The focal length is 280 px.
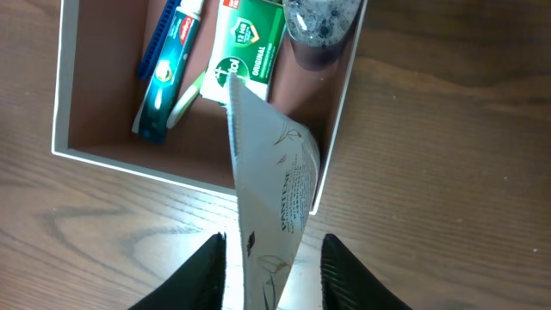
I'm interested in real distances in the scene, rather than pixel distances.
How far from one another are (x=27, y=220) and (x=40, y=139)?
96 millimetres

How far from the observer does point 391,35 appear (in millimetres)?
242

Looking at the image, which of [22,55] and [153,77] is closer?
[153,77]

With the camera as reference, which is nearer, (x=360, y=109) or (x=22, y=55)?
(x=360, y=109)

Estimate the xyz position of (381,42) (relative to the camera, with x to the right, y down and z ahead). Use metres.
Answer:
(0.095, -0.098, 0.244)

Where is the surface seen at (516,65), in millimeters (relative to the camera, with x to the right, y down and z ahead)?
(205, -74, 233)

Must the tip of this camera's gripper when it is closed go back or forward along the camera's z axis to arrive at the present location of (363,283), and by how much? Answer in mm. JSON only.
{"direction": "back", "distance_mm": 32}

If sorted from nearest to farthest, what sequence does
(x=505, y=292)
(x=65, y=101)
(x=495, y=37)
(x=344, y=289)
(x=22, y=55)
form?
1. (x=344, y=289)
2. (x=65, y=101)
3. (x=495, y=37)
4. (x=505, y=292)
5. (x=22, y=55)

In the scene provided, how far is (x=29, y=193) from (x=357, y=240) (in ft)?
1.177

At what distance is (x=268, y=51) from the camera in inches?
8.69

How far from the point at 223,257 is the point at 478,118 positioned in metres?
0.256

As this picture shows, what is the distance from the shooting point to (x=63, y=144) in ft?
0.649

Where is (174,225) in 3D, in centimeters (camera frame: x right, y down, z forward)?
(-10.4, 7.5, 29.3)

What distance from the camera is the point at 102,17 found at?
0.210m

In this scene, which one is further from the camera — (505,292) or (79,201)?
(79,201)

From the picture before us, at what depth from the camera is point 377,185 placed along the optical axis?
26.1cm

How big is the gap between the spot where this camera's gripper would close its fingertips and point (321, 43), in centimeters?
12.1

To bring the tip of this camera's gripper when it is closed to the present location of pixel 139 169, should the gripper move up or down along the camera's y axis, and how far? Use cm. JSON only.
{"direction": "up", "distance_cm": 2.4}

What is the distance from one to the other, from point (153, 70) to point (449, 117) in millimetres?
275

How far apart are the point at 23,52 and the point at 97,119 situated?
0.149 meters

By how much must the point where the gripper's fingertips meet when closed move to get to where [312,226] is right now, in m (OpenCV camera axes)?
(0.038, 0.037, 0.179)

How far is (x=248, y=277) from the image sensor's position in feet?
0.216

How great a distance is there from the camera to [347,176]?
263mm

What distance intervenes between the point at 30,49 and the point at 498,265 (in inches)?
19.91

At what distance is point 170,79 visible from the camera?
25.3 cm

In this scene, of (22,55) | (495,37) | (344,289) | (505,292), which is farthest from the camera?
(22,55)

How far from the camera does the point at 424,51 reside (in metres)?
0.240
